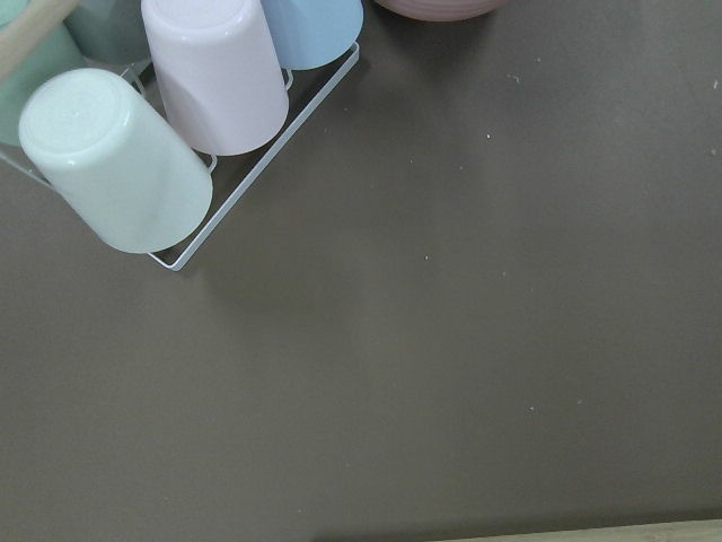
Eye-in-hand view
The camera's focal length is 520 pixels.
**How far does the point at (129, 19) lie from the point of view of this shot in centimetres?**
I'd say 29.4 cm.

**Camera-to-point at (410, 120) range in centimetres?**
The camera is 41.7 cm from the point at (410, 120).

**In this picture, how far from the camera is the point at (170, 509) in centimetres?**
It's about 36.6 cm away.

**The point at (372, 202) vs the point at (75, 55): is the first one farther from the camera?**
Yes.

**Tell me if the point at (675, 272) is nearer to the camera than 80 cm.**
Yes.

**Let me know the depth of the point at (464, 102). Use centimetres.**
About 42.1 cm from the camera.

**How far is the point at (170, 509) away from the point at (129, 19) in centimetres?**
Somewhere around 31.6 cm.

**How far is the point at (410, 120) from the point at (464, 102) in centimetres?**
About 4.7 cm.

